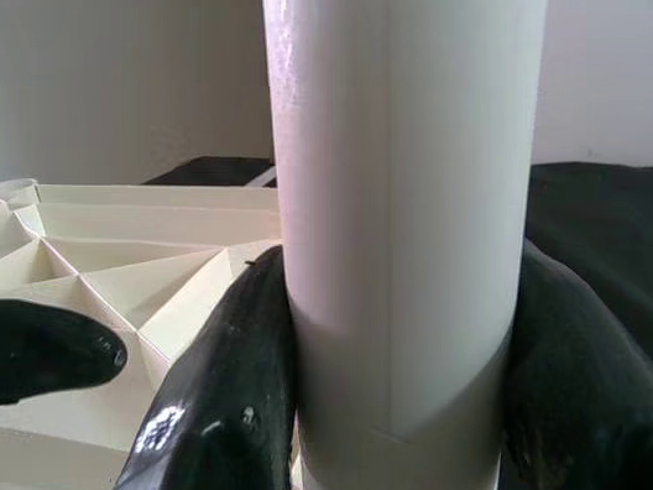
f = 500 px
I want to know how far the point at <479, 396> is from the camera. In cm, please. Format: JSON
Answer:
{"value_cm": 6.9}
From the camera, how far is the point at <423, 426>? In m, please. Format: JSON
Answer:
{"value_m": 0.069}
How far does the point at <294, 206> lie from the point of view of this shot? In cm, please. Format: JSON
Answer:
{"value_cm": 6.8}
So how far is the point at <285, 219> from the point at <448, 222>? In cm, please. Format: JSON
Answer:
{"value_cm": 2.4}
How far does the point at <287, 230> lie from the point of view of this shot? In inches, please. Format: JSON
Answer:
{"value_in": 2.8}
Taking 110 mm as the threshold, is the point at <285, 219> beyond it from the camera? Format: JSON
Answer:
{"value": false}
